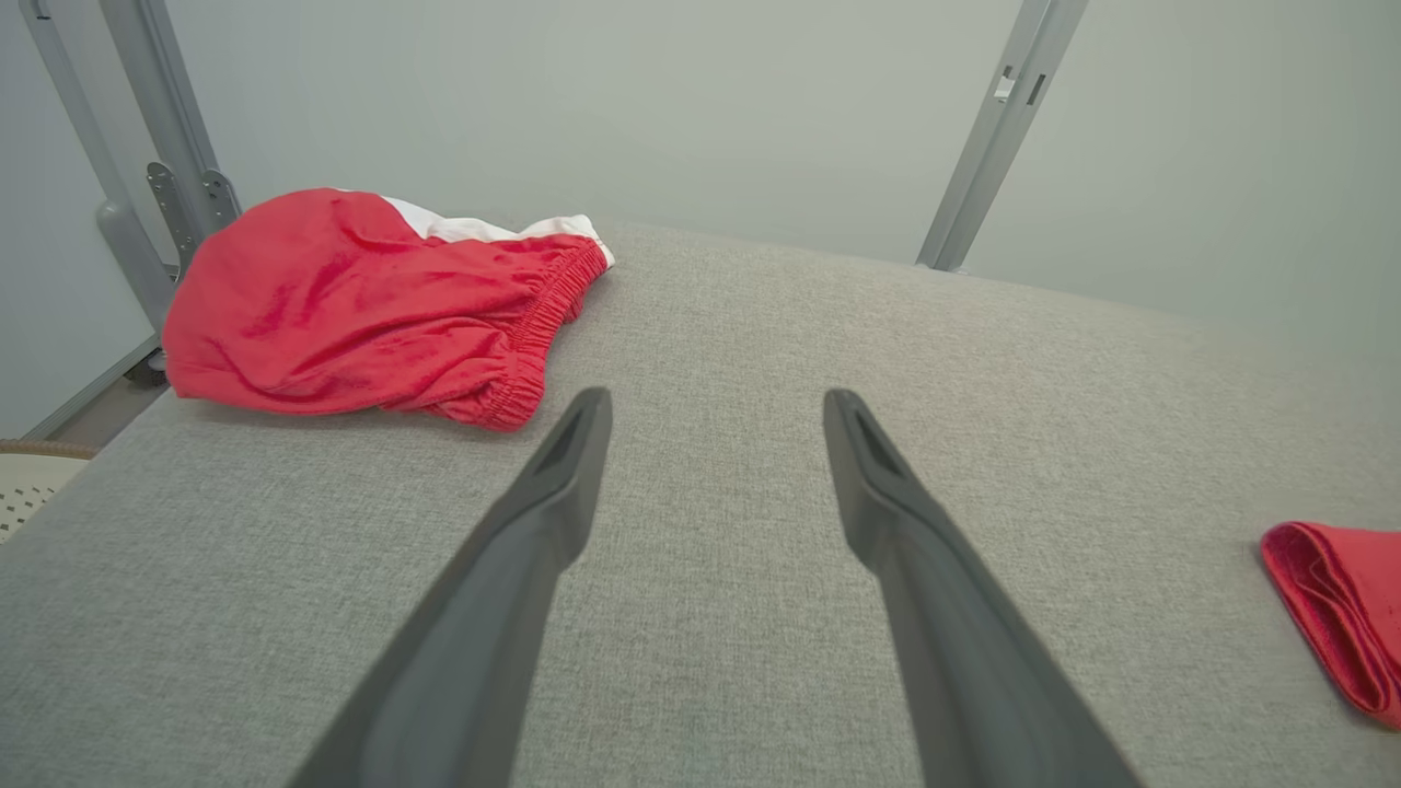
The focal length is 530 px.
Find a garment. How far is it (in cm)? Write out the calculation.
Location: (275, 337)
Edges: (178, 286), (558, 327)
Apparent size = sqrt((558 - 178)^2 + (327 - 286)^2) = 382 px
Physical size ≈ 18.2 cm
Distance = focal length * physical size / apparent size = 530 * 18.2 / 382 = 25.3 cm
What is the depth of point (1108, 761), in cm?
4.9
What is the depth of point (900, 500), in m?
0.077
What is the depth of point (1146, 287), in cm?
79.3
